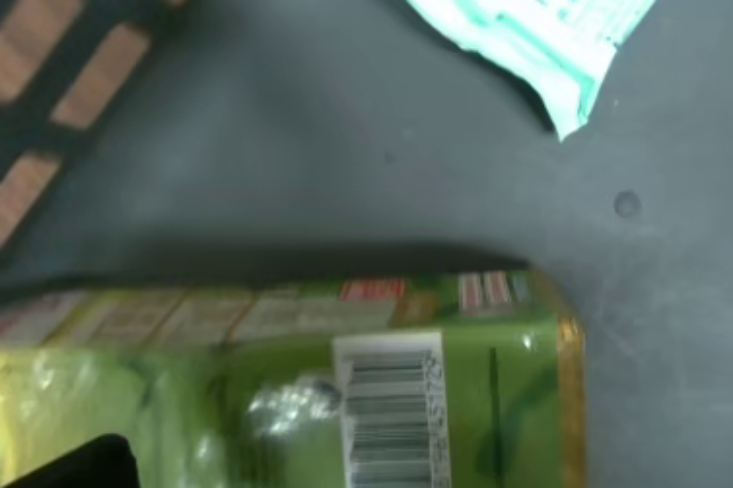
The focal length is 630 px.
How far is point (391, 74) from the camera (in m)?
0.17
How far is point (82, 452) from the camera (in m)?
0.09
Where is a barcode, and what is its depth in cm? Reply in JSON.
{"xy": [389, 364], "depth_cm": 11.3}
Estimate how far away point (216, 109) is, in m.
0.16
